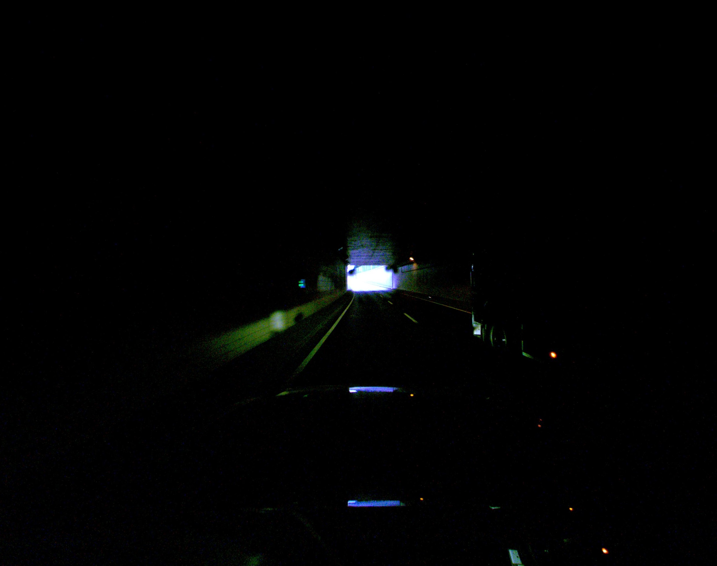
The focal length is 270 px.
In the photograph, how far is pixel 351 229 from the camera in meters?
16.0

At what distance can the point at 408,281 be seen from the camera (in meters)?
38.3

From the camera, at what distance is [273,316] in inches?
281

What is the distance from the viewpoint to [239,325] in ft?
17.3

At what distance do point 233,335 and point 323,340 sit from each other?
274 cm

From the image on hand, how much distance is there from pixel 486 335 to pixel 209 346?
4.88 metres

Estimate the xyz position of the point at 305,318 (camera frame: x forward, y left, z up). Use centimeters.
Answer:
(1067, 231, -145)

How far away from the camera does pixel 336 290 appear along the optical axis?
892 inches

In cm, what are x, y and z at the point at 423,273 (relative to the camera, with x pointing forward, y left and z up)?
(2935, -656, 83)

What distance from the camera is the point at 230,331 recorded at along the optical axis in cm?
483

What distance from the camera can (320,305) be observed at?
14.2 m

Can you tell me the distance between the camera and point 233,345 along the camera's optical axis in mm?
4978

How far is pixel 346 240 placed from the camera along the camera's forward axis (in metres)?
19.9

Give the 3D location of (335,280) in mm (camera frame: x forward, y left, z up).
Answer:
(21990, 2278, 76)
